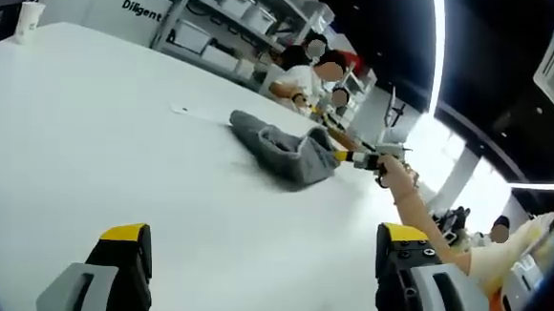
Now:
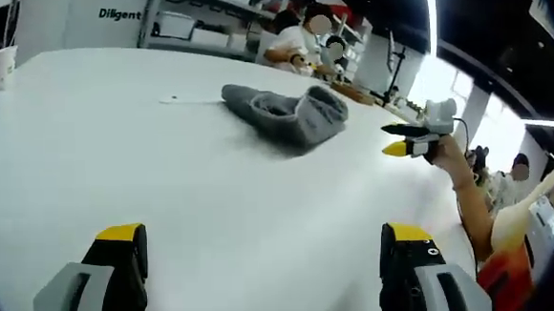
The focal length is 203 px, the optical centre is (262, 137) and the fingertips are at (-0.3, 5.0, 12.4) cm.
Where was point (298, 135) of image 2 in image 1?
[296, 173]
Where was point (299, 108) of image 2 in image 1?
[302, 148]
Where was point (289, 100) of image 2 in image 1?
[293, 138]
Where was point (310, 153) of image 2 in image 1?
[303, 191]
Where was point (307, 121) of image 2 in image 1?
[306, 161]
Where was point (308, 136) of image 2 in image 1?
[305, 176]
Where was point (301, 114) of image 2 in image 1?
[303, 153]
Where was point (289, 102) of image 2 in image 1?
[293, 140]
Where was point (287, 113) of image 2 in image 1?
[290, 150]
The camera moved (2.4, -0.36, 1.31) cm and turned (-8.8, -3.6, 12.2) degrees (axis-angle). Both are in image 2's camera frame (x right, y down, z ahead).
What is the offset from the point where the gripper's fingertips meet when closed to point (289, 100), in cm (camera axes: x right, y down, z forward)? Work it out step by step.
Match in image 1: (293, 138)
Lens distortion: too large to triangulate
Depth by eye ≈ 33.7 cm
Right of the camera ≈ 4.6 cm
Down from the camera ≈ -6.3 cm
From the fingertips = (right, down, depth) - fingertips = (4.6, -6.3, 33.7) - (-0.3, 5.0, 12.4) = (4.9, -11.3, 21.3) cm
If I closed now, would that point be between the fingertips? no
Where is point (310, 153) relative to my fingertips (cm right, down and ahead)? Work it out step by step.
Match in image 1: (303, 191)
Lens distortion: too large to triangulate
Depth by eye ≈ 30.8 cm
Right of the camera ≈ 7.5 cm
Down from the camera ≈ 2.4 cm
From the fingertips = (right, down, depth) - fingertips = (7.5, 2.4, 30.8) - (-0.3, 5.0, 12.4) = (7.8, -2.6, 18.4) cm
If I closed now, would that point be between the fingertips? no
